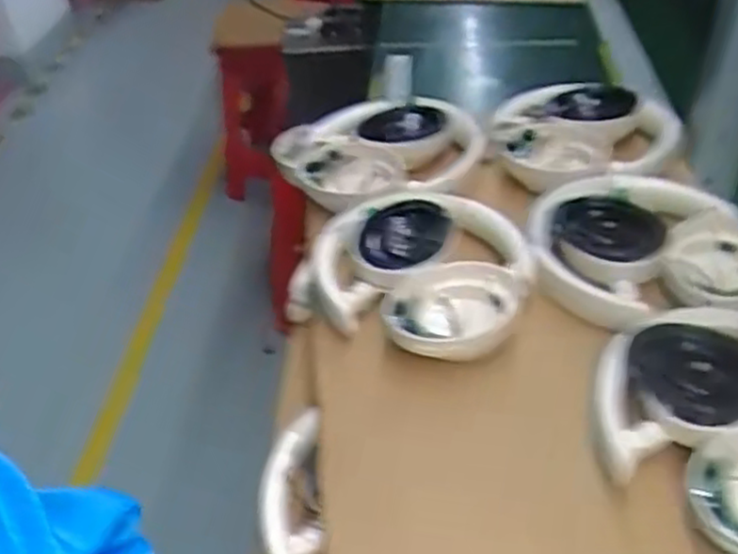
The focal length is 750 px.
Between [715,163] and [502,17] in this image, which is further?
[502,17]

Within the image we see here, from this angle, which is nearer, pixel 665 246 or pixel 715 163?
pixel 665 246

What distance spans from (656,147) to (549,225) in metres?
0.186

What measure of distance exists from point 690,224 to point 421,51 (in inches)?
26.06

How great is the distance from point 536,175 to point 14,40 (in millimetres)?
2433

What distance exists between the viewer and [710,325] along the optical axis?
474 millimetres

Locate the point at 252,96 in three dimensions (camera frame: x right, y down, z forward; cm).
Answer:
(-32.1, -49.9, 210.1)

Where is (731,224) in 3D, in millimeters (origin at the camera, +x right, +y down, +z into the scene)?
(278, -40, 564)

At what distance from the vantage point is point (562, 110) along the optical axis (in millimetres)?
717

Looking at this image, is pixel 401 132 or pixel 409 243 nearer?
pixel 409 243

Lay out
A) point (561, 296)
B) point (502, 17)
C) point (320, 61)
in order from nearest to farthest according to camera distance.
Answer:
point (561, 296) < point (502, 17) < point (320, 61)

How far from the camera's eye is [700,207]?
0.587m

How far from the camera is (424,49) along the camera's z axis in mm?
1126

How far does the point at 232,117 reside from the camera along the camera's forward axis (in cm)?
229.3

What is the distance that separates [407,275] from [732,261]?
25.5 centimetres

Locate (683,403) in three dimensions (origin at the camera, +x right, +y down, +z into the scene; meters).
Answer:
(0.181, 0.073, 0.425)

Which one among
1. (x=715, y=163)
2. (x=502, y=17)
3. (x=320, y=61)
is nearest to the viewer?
(x=715, y=163)

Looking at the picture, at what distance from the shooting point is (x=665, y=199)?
1.966ft

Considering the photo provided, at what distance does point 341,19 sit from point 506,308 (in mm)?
1044

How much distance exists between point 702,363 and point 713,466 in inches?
2.82

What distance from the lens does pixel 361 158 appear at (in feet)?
2.200

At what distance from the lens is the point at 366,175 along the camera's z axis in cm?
67.7

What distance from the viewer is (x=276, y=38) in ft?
5.262
